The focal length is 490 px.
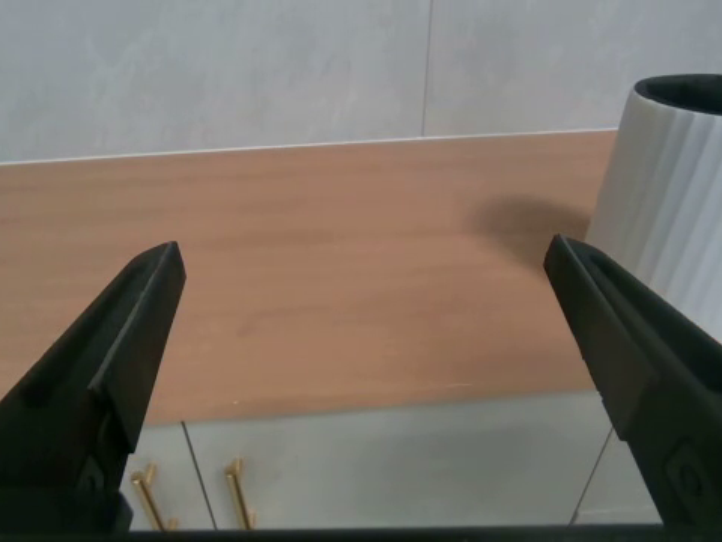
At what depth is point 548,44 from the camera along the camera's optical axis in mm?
840

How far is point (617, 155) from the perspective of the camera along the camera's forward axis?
0.419 m

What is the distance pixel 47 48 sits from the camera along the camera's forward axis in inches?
28.47

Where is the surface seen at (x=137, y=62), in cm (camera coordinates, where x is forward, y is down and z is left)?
(75.4, -33.0, 35.5)

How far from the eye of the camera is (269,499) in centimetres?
45.2

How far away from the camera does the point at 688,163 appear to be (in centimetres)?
36.2

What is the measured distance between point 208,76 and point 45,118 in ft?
0.921

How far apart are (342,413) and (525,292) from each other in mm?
234

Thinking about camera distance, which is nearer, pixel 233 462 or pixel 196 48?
pixel 233 462

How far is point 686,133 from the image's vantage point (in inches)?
14.01

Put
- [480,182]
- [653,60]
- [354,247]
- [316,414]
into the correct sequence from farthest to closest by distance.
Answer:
1. [653,60]
2. [480,182]
3. [354,247]
4. [316,414]

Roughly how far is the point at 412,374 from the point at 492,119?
2.083 feet

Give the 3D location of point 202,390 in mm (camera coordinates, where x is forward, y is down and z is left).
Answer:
(391, 98, 131)

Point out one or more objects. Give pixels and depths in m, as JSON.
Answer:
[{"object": "holder", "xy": [701, 196], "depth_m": 0.367}]

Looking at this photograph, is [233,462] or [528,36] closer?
[233,462]

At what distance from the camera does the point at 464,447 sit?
1.448 ft

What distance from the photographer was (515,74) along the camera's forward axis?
0.859 metres

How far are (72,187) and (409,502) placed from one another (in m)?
0.655
